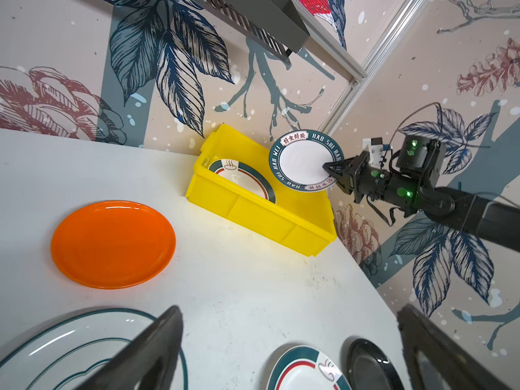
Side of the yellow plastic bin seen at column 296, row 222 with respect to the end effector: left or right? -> With respect to the fingers, the yellow plastic bin seen at column 296, row 222 is located on the right.
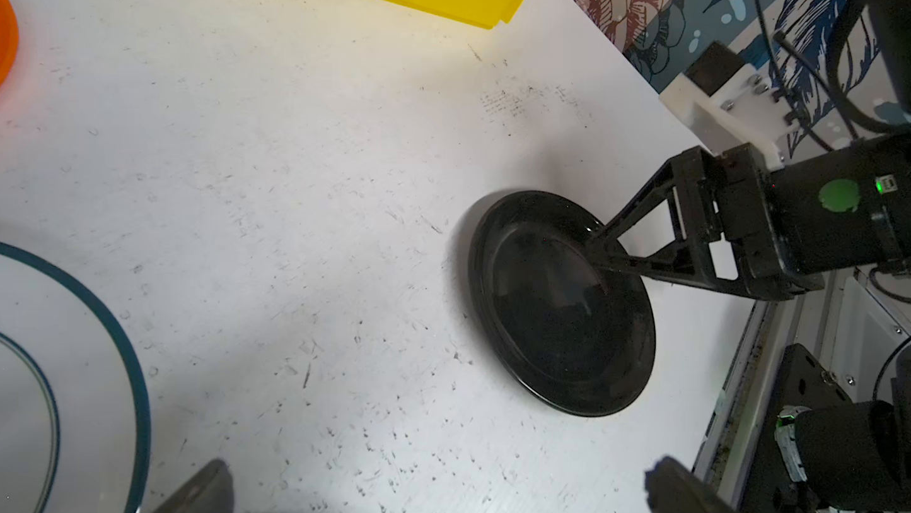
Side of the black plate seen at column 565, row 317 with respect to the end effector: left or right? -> With respect to the fingers, the black plate seen at column 565, row 317 is located on the right.
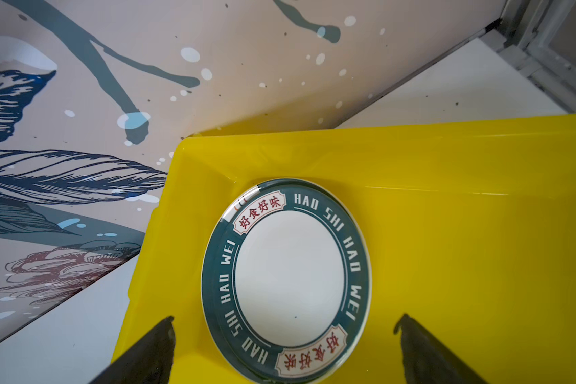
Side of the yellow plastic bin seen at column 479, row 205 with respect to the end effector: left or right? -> With respect to the fingers, the yellow plastic bin seen at column 479, row 205 is located on the right.
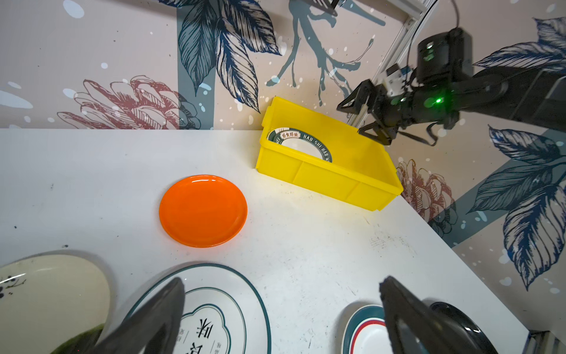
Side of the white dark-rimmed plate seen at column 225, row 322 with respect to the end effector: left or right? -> With respect to the fingers, the white dark-rimmed plate seen at column 225, row 322 is located on the left.
